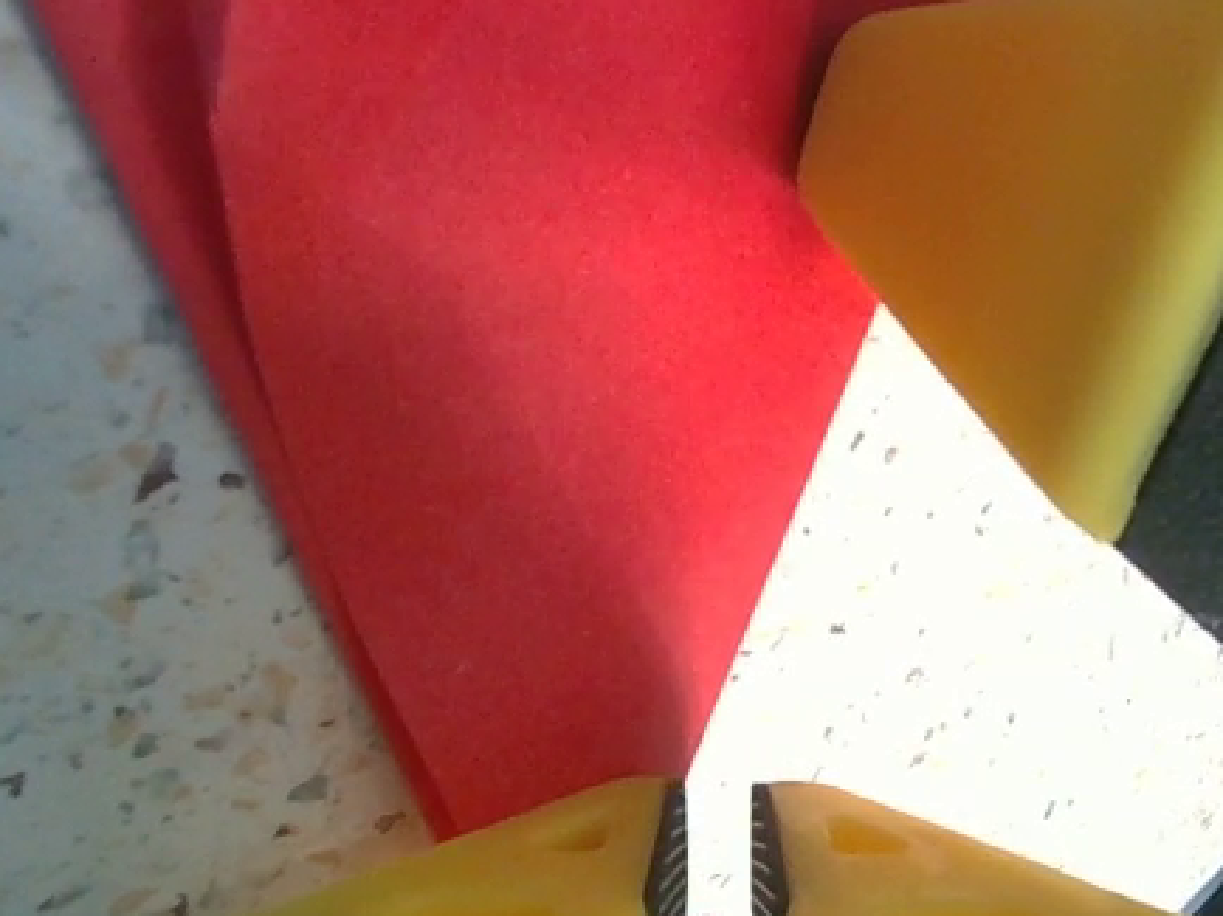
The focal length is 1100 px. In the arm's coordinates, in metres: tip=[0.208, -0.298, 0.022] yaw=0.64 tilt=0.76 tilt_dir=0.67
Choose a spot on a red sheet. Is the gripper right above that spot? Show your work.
Red sheet: at (525, 328)
Spot straight below the gripper: (634, 760)
Error right in the image ≈ -0.008 m
Error up in the image ≈ 0.045 m
Image right, in the arm's axes = (cos(yaw), sin(yaw)) = (cos(0.64), sin(0.64)) = (0.802, 0.597)
Image up, in the arm's axes = (-sin(yaw), cos(yaw)) = (-0.597, 0.802)
Move = error right × image right + error up × image up = -0.008 × (0.802, 0.597) + 0.045 × (-0.597, 0.802) = (-0.033, 0.031) m
New position = tip + move = (0.208, -0.298) + (-0.033, 0.031) = (0.175, -0.267) m
Length of the move = √((-0.033)² + 0.031²) = 0.045 m
Lined up (within 0.02 m)? 0.045 ≥ 0.02, so no
